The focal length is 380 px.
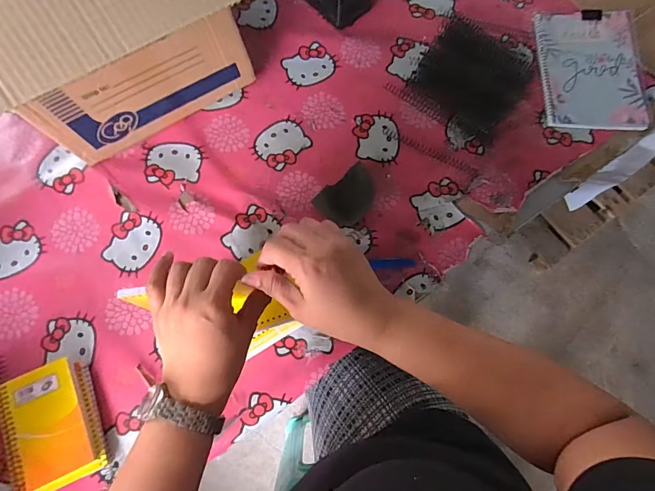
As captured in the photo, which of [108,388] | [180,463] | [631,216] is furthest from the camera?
[631,216]

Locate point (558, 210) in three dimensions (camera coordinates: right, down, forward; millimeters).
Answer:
(742, -111, 1162)

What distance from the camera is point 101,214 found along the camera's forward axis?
0.57 m

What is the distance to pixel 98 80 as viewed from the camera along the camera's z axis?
0.50 meters

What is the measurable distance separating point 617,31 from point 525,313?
0.81 m

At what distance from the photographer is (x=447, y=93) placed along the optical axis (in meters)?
0.59

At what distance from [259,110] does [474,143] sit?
0.34 metres

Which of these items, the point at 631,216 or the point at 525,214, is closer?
the point at 525,214

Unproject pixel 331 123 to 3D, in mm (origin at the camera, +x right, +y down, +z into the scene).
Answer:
(8, -190, 601)

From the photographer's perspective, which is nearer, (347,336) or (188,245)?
(347,336)

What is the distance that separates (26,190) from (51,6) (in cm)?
34.7

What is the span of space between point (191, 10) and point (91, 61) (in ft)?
0.32

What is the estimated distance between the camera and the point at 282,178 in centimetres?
57.6

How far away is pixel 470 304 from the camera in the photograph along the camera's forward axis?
119.0cm

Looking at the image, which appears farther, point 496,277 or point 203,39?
point 496,277

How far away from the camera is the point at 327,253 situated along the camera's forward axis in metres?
0.31

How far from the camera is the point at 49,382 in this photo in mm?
485

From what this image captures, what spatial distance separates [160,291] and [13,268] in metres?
0.35

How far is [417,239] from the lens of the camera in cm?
53.4

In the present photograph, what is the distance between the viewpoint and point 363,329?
0.32 meters

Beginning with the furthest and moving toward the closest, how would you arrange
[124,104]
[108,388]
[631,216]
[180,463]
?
[631,216] > [124,104] > [108,388] > [180,463]

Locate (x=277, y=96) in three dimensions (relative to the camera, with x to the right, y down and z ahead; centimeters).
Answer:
(-7.6, -23.5, 62.1)

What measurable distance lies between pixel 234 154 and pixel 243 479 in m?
0.91
